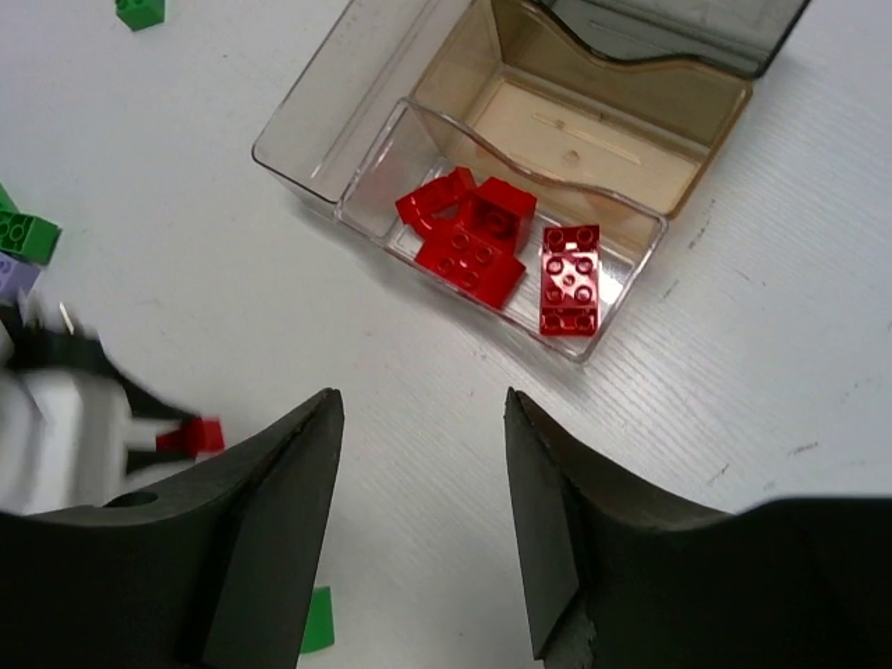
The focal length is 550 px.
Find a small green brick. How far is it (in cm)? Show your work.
Position in the image: (29, 237)
Opposite edges: (19, 256), (32, 217)
Size in the image = sqrt((32 - 19)^2 + (256 - 217)^2) = 41 px
True size ≈ 3.3 cm
Distance from the camera = focal length * true size / size in the image = 550 * 3.3 / 41 = 44.3 cm
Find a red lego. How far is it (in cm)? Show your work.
Position in the image: (567, 312)
Opposite edges: (568, 335), (571, 228)
Size in the image = sqrt((571 - 568)^2 + (335 - 228)^2) = 107 px
True size ≈ 6.1 cm
Distance from the camera = focal length * true size / size in the image = 550 * 6.1 / 107 = 31.4 cm
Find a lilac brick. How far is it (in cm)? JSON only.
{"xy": [20, 275], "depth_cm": 42.3}
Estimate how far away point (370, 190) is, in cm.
31.6
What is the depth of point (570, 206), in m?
0.308
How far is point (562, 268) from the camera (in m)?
0.301
